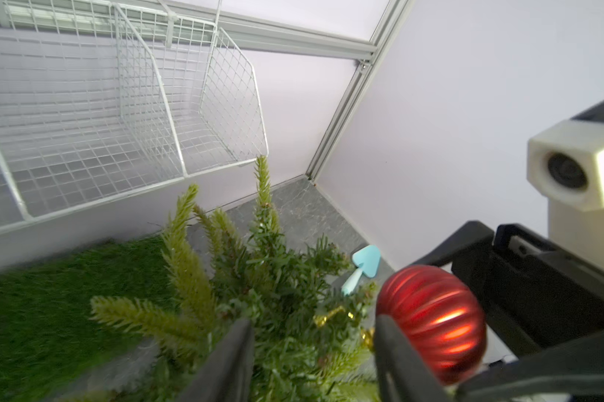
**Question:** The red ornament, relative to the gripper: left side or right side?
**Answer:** right

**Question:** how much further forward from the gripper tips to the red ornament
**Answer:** 21 millimetres more.

